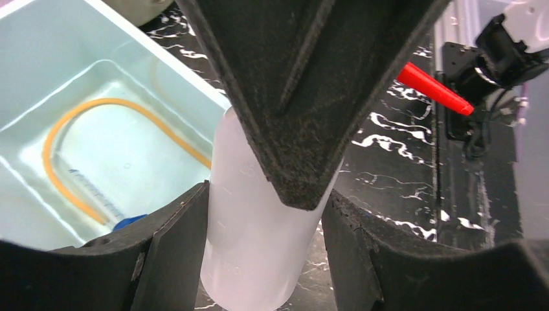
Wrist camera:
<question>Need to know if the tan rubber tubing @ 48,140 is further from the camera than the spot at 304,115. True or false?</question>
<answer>true</answer>
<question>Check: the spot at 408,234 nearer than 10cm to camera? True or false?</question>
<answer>true</answer>
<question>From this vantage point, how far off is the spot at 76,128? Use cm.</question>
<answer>38.8cm</answer>
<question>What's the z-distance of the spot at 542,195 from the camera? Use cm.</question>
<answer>42.2cm</answer>
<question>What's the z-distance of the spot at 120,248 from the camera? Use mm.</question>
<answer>68mm</answer>
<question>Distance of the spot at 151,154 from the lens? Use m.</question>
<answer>0.387m</answer>
